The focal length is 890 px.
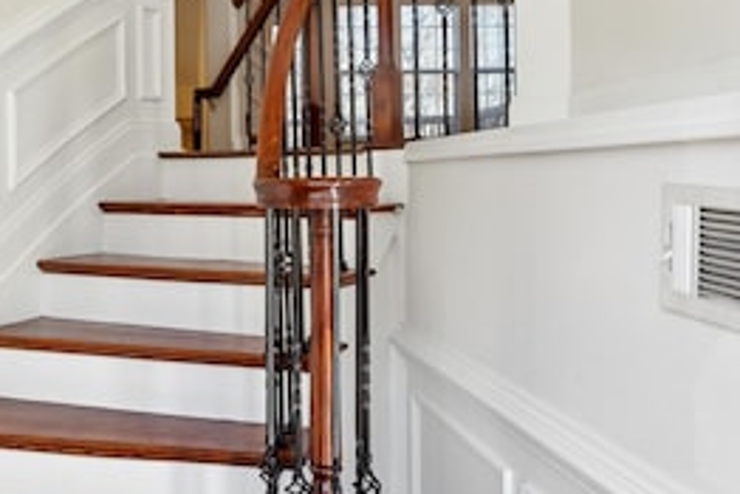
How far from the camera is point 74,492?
1.97 m

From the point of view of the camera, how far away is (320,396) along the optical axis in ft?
5.41

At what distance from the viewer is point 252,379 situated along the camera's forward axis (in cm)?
222

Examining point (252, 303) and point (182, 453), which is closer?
point (182, 453)

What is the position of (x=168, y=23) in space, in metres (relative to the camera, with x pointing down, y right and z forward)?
(-0.87, -0.79, 3.33)

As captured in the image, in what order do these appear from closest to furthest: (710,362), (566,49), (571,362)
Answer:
(710,362)
(571,362)
(566,49)

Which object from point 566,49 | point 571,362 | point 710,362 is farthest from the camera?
point 566,49

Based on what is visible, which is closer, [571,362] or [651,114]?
[651,114]

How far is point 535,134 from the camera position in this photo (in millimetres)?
1851

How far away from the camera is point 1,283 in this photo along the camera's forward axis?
7.79 ft

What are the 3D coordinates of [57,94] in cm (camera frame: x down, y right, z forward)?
(-48, -98, 264)

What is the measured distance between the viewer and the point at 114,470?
197 centimetres

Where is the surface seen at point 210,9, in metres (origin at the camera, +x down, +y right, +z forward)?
(-1.50, -1.01, 5.44)

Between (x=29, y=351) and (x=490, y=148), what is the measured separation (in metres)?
1.26

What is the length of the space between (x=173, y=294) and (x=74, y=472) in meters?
0.67

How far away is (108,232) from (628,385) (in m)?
1.93

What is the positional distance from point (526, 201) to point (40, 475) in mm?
1235

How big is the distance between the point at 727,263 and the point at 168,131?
2.49 m

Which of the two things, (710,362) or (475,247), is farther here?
(475,247)

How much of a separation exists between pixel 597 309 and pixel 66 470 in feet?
3.87

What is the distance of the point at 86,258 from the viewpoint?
2.78 m

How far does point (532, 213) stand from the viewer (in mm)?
1922

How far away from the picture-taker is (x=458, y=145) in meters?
2.30
